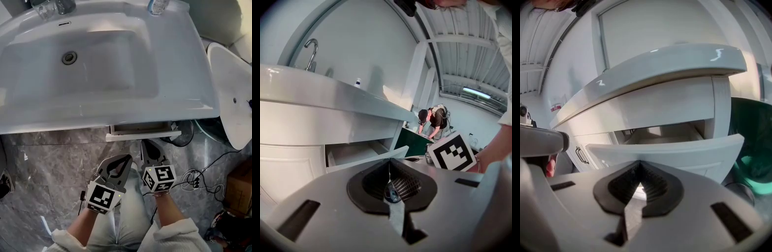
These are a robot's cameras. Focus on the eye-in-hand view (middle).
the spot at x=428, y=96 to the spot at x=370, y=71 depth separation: 1.1 metres
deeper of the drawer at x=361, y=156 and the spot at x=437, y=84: the spot at x=437, y=84
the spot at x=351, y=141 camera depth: 0.2 metres
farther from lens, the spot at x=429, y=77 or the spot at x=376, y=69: the spot at x=429, y=77
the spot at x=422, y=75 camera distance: 1.6 metres
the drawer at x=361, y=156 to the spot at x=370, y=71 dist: 0.9 metres
